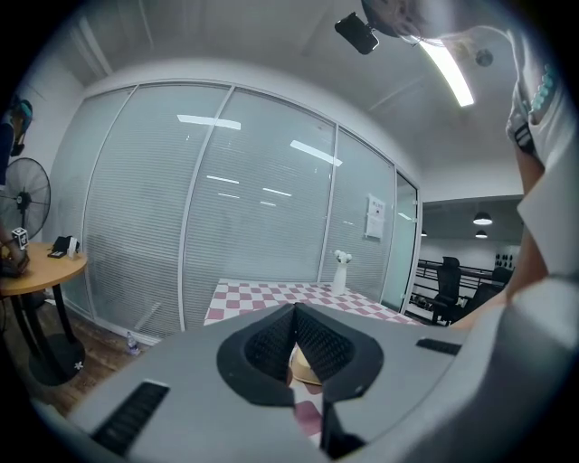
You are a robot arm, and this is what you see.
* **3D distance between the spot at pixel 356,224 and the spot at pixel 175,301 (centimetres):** 170.2
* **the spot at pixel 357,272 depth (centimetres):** 133.1
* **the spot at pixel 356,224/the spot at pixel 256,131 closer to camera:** spot at pixel 256,131
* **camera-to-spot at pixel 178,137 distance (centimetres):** 72.5
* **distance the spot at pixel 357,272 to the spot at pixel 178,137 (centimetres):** 200.4
